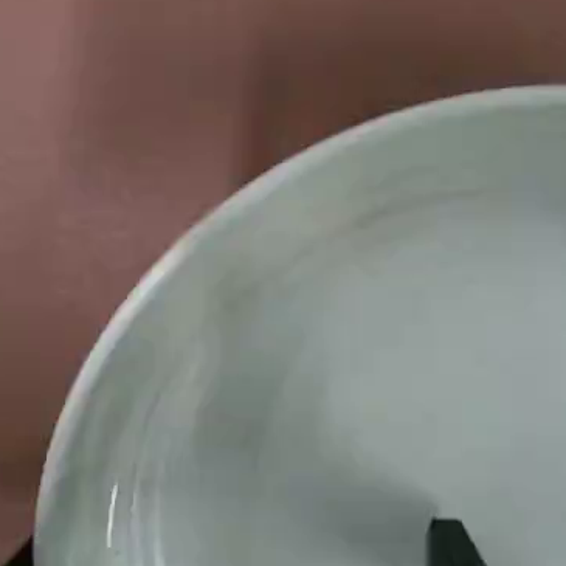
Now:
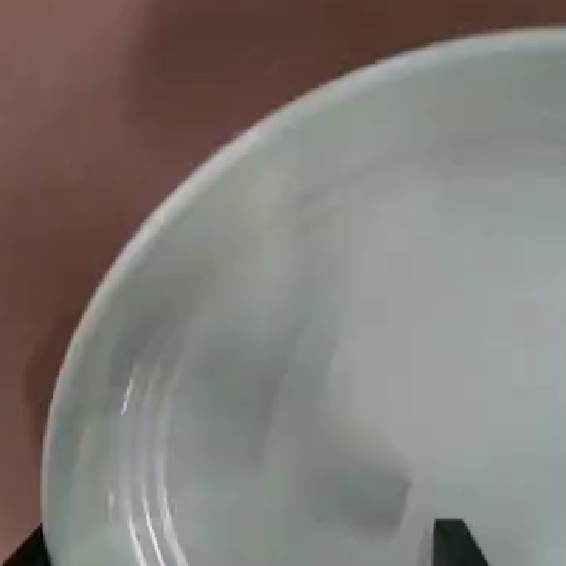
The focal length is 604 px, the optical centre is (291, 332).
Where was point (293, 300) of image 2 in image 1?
out of view
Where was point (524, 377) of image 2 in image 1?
out of view
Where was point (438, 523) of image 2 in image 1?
on the gripper
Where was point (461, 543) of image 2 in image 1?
on the gripper
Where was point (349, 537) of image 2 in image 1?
out of view
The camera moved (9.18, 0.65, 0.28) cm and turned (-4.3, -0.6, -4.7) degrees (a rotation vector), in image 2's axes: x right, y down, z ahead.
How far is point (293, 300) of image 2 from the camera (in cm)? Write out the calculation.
In image 1: out of view, so can't triangulate
Depth by eye: about 13.7 cm
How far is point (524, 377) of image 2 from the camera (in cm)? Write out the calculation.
In image 1: out of view, so can't triangulate
Depth by eye: about 14.4 cm
